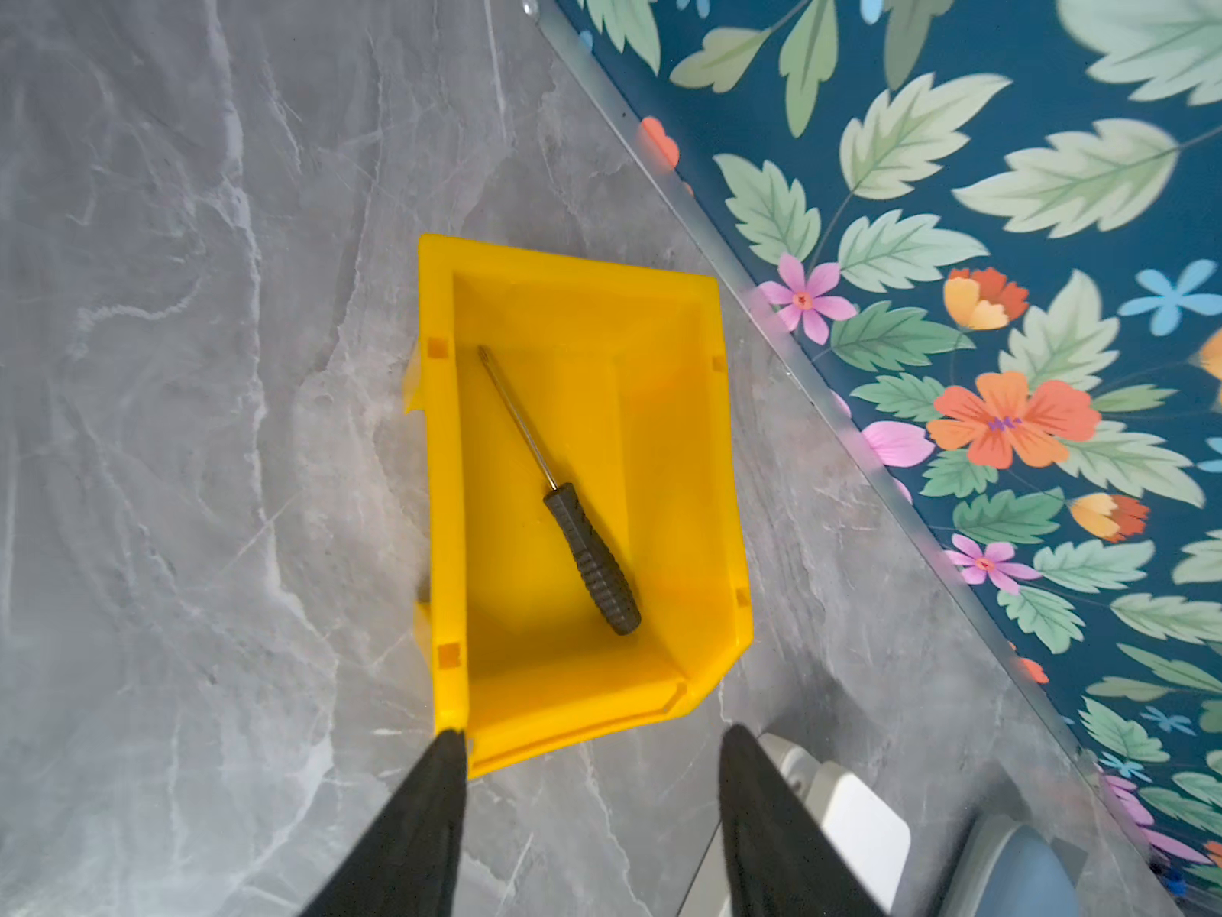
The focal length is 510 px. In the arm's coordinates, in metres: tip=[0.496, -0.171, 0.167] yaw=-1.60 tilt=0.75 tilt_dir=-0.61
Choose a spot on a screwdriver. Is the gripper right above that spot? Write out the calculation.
Screwdriver: pixel (593, 558)
Going straight down, the gripper lands at: (440, 633)
Offset right in the image ≈ 0.064 m
Offset up in the image ≈ 0.030 m
Image right, in the arm's axes = (cos(yaw), sin(yaw)) = (cos(-1.60), sin(-1.60)) = (-0.029, -1.000)
Image up, in the arm's axes = (-sin(yaw), cos(yaw)) = (1.000, -0.029)
Move = offset right · image right + offset up · image up = 0.064 · (-0.029, -1.000) + 0.030 · (1.000, -0.029) = (0.028, -0.065) m
New position = tip + move = (0.496, -0.171) + (0.028, -0.065) = (0.524, -0.236) m
Distance to move = √(0.028² + (-0.065)²) = 0.071 m
Lined up (within 0.02 m)? 0.071 ≥ 0.02, so no
